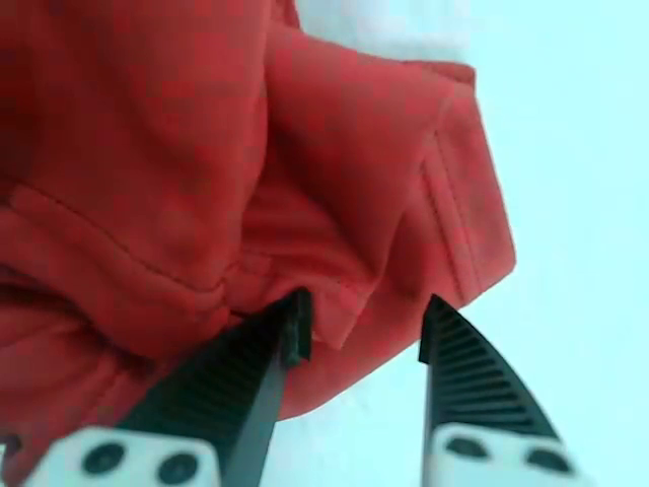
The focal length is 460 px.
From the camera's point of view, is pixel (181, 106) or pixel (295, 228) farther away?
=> Pixel (295, 228) is the more distant one.
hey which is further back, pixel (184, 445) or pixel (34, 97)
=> Pixel (34, 97) is the farther one.
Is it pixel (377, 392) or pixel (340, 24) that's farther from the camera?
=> I'd go with pixel (377, 392).
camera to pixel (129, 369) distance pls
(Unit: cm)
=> Depth: 12.4 centimeters.
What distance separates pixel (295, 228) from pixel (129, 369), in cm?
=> Just about 5.9 centimeters.
